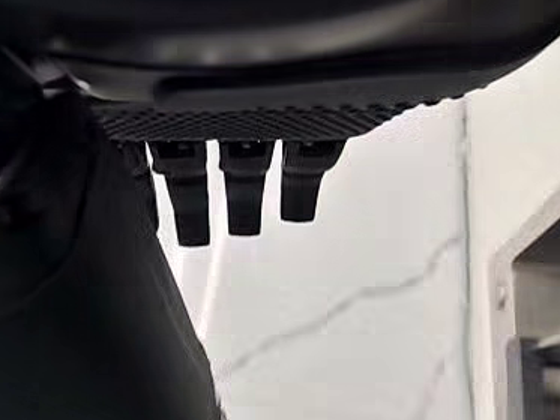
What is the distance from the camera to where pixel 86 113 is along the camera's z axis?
0.202ft

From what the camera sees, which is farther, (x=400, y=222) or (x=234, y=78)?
(x=400, y=222)

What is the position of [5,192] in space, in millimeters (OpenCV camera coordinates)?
(-32, -2, 49)

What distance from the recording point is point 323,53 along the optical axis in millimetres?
60

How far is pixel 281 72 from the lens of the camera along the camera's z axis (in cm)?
6.3

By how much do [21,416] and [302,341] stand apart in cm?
54.2

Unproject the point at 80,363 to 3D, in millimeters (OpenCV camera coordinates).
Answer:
(-27, 21, 61)

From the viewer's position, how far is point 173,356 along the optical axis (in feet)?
0.248

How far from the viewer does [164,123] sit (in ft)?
0.269

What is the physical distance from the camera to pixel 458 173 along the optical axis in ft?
2.032

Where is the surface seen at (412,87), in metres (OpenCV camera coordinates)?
(0.020, -0.019, 0.071)

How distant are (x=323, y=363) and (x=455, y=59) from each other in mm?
547

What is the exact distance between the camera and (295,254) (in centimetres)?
61.4

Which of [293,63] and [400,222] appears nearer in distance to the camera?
[293,63]

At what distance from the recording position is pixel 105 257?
0.201 ft

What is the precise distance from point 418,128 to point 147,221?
2.035 ft

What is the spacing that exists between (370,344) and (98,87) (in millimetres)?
557

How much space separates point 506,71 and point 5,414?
0.087m

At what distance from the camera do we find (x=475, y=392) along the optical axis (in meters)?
0.545

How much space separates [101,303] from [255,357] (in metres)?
0.549
